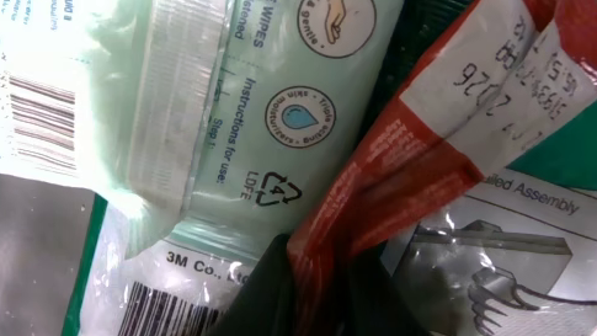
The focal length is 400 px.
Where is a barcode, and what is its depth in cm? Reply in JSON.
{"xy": [42, 102], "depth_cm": 7.7}
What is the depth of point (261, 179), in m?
0.082
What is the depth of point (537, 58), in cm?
6.8
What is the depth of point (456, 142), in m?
0.073
